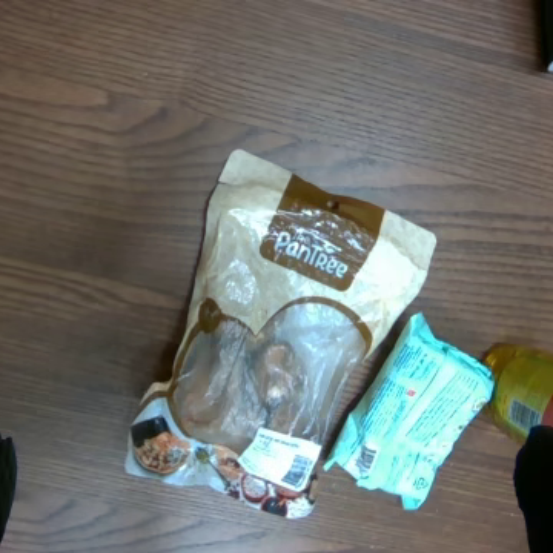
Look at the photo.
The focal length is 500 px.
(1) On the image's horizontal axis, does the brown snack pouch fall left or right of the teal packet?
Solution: Left
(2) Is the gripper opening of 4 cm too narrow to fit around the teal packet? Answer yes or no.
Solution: Yes
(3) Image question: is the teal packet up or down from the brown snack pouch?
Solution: Down
